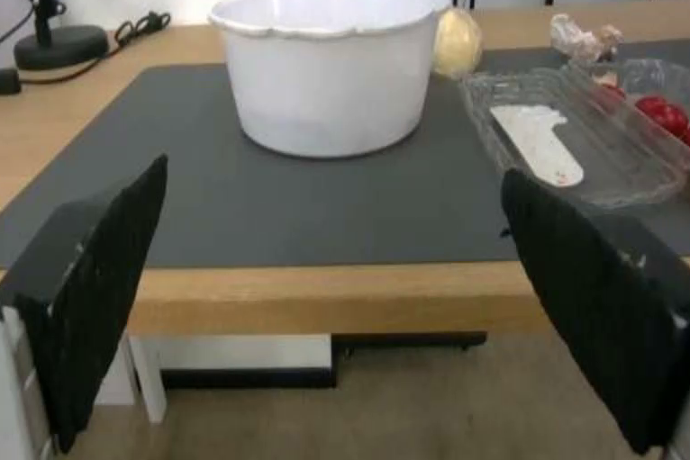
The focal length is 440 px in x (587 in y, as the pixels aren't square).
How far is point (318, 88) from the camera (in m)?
0.35
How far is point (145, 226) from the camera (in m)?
0.11
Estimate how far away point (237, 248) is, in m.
0.29
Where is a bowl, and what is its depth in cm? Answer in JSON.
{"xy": [331, 64], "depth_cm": 33.7}
